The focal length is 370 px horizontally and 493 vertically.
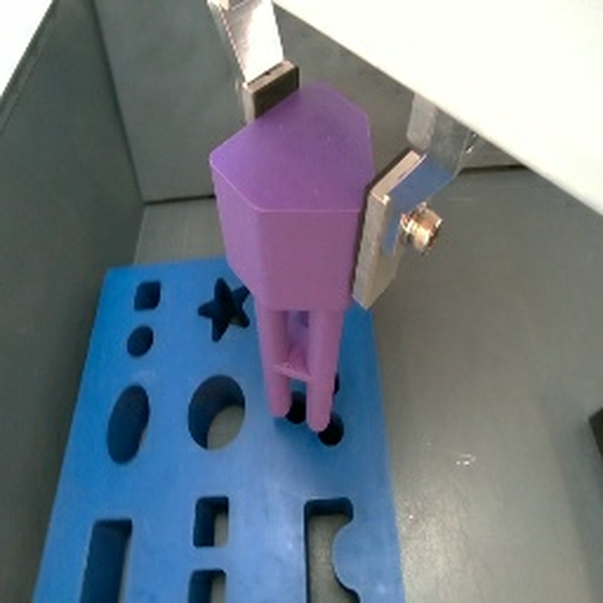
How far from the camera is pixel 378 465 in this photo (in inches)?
9.60

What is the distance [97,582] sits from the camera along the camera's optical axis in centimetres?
24.7

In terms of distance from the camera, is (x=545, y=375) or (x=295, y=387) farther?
(x=545, y=375)

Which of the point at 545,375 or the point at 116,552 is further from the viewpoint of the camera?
the point at 545,375

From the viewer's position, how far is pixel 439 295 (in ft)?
1.141

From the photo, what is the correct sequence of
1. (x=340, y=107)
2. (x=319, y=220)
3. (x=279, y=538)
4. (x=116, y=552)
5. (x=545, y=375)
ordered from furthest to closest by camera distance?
(x=545, y=375)
(x=116, y=552)
(x=279, y=538)
(x=340, y=107)
(x=319, y=220)

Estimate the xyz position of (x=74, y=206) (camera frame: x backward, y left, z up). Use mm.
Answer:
(-335, 202, 67)

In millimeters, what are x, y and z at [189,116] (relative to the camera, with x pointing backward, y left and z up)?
(-404, 115, 155)

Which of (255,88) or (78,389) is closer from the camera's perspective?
(255,88)

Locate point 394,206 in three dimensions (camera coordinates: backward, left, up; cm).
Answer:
(-12.0, -3.3, 2.4)

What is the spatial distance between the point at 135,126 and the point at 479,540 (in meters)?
0.442

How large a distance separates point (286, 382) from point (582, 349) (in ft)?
0.878

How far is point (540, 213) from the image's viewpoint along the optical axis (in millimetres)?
375

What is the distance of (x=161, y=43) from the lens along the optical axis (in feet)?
1.273

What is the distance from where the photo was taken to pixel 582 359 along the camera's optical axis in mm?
310

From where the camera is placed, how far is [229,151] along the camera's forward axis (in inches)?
5.69

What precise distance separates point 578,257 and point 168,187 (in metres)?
0.429

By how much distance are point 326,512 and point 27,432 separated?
0.225m

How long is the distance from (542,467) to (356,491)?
155 millimetres

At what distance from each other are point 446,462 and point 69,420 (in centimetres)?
30.8

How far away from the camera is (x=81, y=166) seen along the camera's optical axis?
0.350 metres

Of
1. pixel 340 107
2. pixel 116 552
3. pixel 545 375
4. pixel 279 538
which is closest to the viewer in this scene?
pixel 340 107

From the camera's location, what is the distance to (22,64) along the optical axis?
30.8 centimetres
